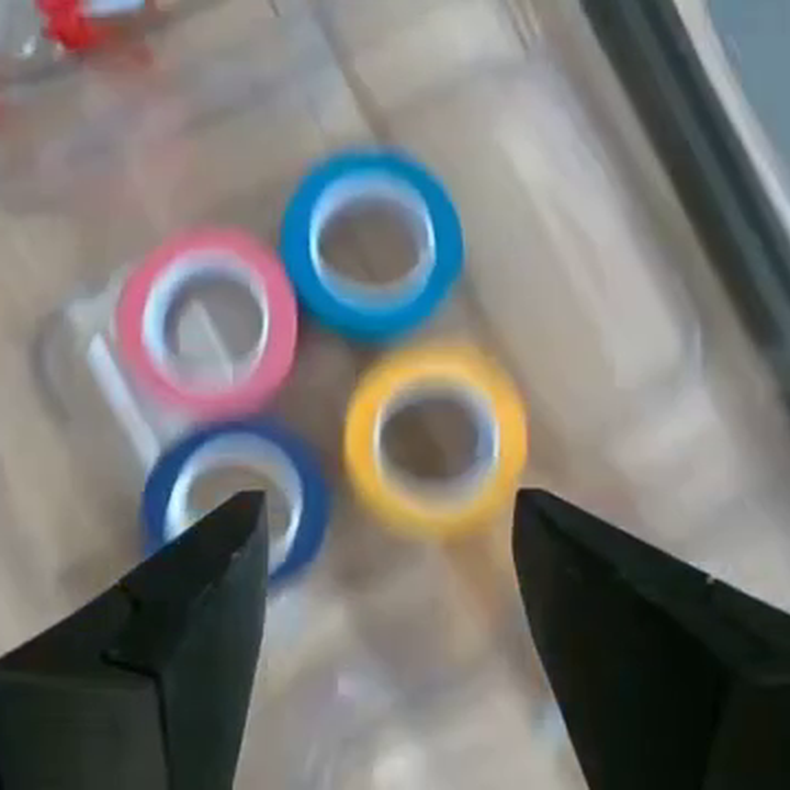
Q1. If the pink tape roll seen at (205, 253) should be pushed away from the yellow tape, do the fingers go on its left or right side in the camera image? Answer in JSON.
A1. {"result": "right"}

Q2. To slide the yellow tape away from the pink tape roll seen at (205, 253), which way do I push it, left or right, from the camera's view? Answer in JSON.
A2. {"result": "right"}

